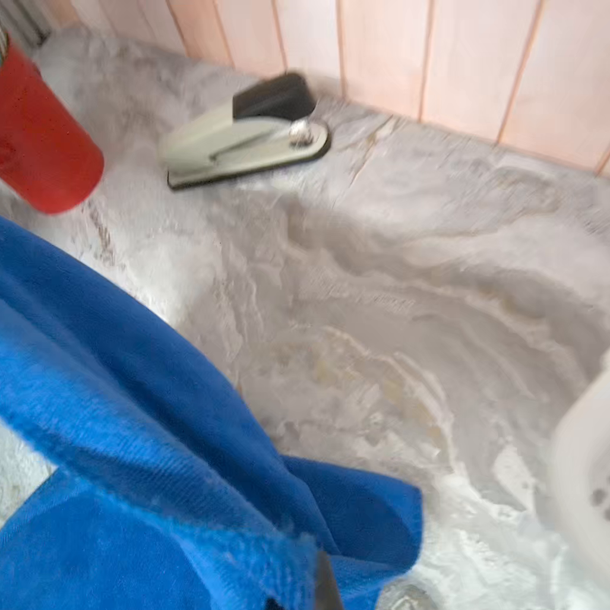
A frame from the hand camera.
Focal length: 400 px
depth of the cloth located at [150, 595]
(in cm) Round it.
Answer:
27 cm.
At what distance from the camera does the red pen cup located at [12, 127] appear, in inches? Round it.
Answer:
13 in.
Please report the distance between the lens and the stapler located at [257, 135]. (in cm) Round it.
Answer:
34 cm.
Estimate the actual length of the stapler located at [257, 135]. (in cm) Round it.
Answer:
14 cm.
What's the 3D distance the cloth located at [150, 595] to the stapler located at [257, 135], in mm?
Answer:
335 mm.
